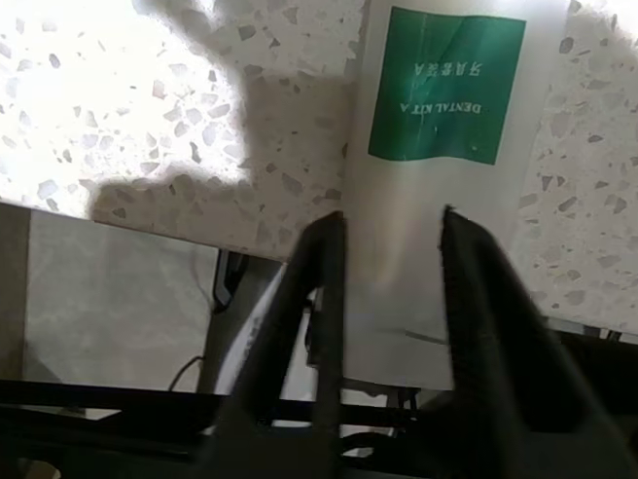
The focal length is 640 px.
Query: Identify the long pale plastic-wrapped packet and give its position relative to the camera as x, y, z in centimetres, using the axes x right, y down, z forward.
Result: (2.3, -5.1, 12.3)
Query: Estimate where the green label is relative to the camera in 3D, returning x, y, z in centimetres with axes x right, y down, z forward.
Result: (2.0, -3.9, 12.1)
